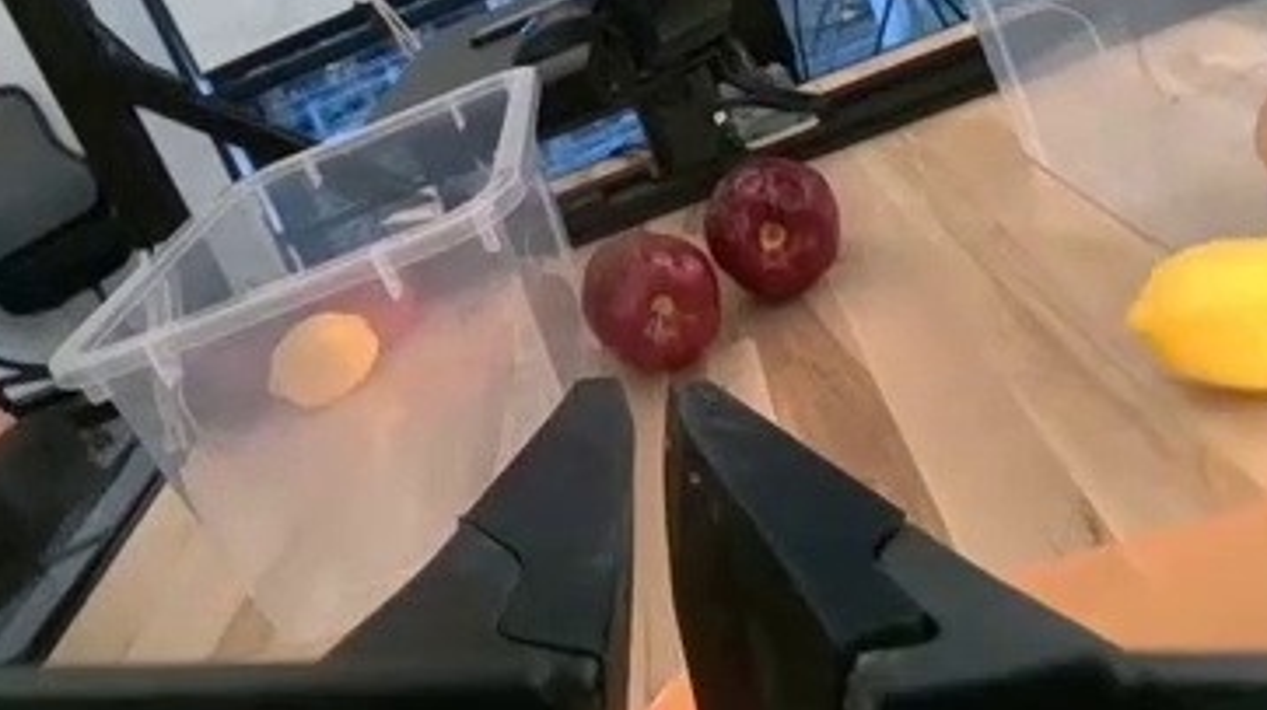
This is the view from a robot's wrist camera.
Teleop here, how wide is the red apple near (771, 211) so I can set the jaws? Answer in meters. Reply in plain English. The width of the red apple near (771, 211) is 0.066 m.
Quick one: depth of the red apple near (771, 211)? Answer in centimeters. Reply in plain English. The camera sees the red apple near (771, 211) at a depth of 55.8 cm.
